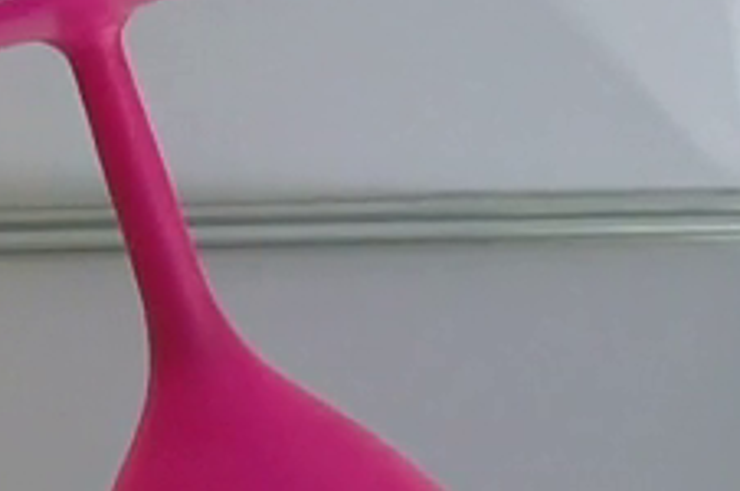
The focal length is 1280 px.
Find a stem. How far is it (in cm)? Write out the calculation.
Pixel: (185, 319)
Endpoints: (87, 33), (194, 352)
Size in pixels = √((194 - 87)² + (352 - 33)²) = 336 px
Actual size ≈ 4.3 cm
Distance = focal length · actual size / size in pixels = 1280 · 4.3 / 336 = 16.4 cm
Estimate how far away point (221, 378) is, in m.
0.174
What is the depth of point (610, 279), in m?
1.029
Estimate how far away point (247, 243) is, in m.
1.003
